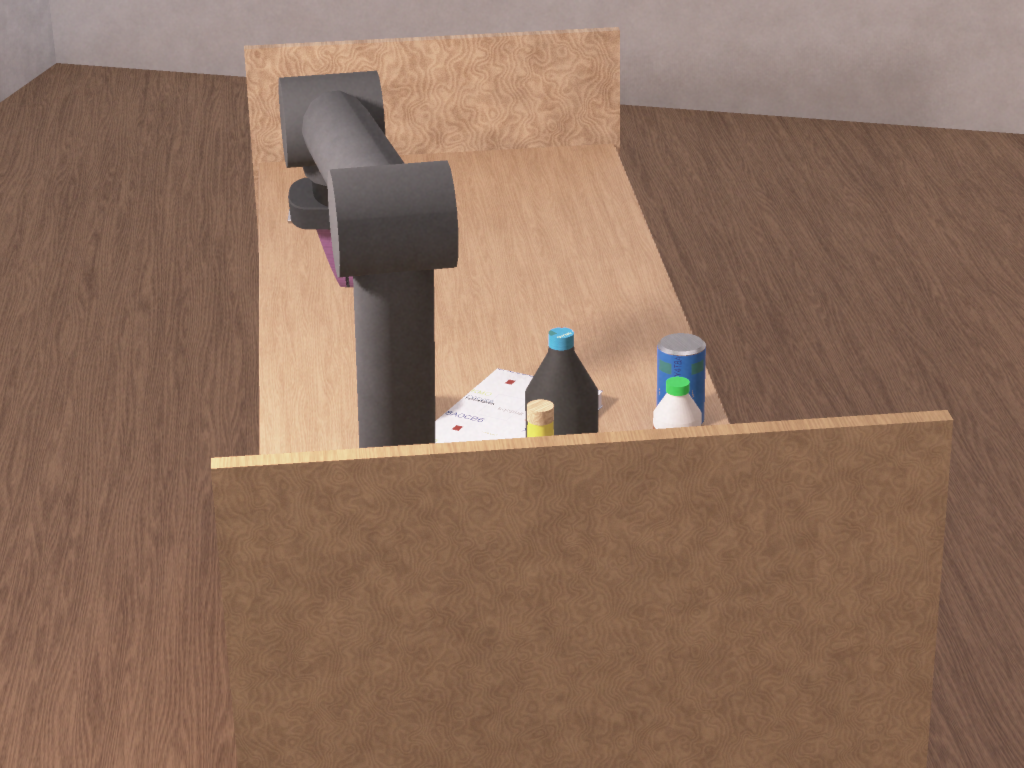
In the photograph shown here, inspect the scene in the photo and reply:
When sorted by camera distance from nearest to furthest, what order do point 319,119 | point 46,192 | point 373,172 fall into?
point 373,172 < point 319,119 < point 46,192

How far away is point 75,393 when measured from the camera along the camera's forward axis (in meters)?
4.69

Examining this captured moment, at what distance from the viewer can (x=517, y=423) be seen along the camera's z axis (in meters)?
3.04

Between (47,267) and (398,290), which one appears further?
(47,267)

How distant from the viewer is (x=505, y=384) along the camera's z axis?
10.328 feet

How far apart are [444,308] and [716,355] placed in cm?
145.5

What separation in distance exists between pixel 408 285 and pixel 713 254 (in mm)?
3151

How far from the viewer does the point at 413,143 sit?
403.7 centimetres

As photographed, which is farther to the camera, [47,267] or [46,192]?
[46,192]

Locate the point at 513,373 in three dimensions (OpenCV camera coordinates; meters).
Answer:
(0.002, -0.015, 3.179)

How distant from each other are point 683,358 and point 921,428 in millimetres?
1003

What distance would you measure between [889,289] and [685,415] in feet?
7.63

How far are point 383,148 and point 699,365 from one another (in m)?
0.84

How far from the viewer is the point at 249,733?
2.09 metres

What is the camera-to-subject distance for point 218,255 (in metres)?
5.33

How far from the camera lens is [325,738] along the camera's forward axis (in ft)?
6.90

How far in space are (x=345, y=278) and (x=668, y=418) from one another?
45.0 cm

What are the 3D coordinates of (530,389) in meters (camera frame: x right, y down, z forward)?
(0.022, 0.007, 2.648)

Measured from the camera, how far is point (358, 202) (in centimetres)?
213.1

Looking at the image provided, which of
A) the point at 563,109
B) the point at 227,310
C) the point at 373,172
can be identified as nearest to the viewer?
the point at 373,172

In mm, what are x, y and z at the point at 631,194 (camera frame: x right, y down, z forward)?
(206, -327, 3851)

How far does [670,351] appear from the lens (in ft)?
9.88
